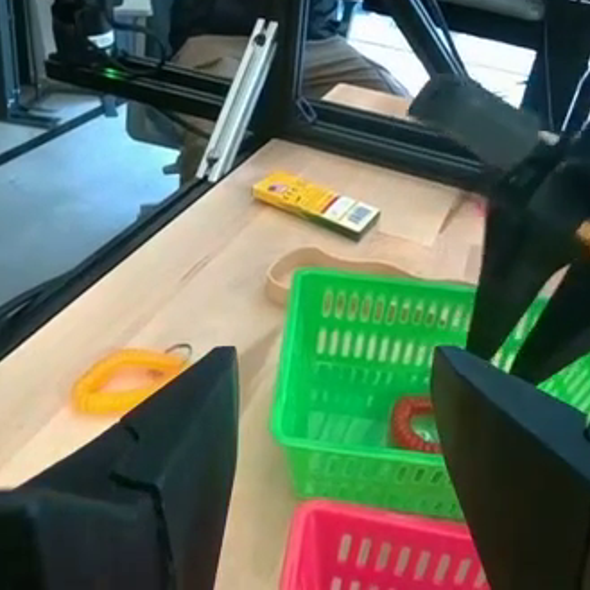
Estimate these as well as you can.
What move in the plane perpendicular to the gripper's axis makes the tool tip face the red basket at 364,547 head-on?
right 1.5cm; down 11.0cm
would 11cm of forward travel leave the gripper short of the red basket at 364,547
no
